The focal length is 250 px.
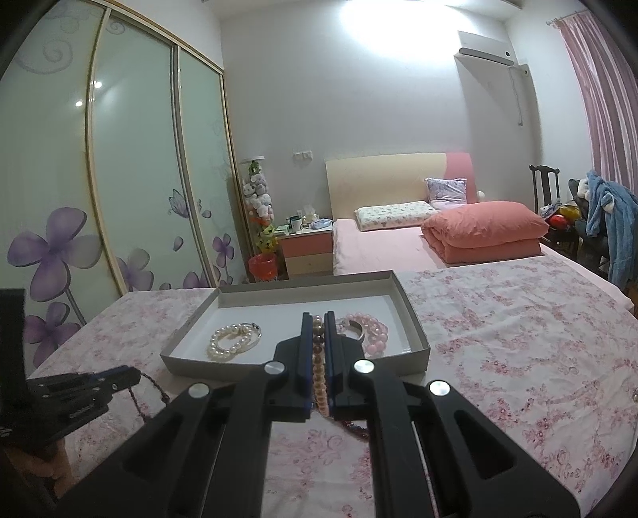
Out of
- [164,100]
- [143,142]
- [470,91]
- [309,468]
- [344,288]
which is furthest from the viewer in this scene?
[470,91]

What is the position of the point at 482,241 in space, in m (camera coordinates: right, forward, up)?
(0.823, 1.023, 0.092)

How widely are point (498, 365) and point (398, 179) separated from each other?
2.162 meters

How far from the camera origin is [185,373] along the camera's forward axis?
0.849ft

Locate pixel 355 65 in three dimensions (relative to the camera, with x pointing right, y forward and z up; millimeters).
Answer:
(364, 1822, 1899)

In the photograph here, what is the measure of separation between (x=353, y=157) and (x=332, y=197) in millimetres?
439

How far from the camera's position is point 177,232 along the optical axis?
1.367 m

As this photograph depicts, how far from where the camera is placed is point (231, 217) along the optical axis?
6.975 feet

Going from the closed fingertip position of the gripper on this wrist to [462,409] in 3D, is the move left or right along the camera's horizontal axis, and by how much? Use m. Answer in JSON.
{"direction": "right", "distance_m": 0.040}

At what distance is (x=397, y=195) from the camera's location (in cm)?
215.2

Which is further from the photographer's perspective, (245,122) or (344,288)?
(245,122)

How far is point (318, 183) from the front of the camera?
2.251m

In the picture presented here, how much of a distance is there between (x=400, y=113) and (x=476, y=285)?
2.214 metres

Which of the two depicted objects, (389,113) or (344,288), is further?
(389,113)

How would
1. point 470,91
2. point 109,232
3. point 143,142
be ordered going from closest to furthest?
1. point 109,232
2. point 143,142
3. point 470,91

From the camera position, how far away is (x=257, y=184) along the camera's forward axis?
2091mm

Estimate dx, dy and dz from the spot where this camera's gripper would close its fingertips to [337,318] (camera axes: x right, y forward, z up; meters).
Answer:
(0.027, 0.210, -0.047)

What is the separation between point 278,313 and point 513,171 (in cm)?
296.8

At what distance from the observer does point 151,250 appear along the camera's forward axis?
44.05 inches

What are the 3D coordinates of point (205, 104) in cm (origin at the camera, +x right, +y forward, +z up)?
(-97.0, 164.4, 134.5)

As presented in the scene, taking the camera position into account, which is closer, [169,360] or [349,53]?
[169,360]

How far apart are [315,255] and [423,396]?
206.4 centimetres

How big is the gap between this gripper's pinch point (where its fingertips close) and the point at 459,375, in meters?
0.192

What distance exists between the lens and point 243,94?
198.4 cm

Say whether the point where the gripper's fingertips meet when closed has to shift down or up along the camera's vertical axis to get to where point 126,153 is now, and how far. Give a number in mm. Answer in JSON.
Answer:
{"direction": "up", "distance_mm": 591}

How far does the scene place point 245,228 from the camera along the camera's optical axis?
7.775ft

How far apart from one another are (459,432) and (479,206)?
1493mm
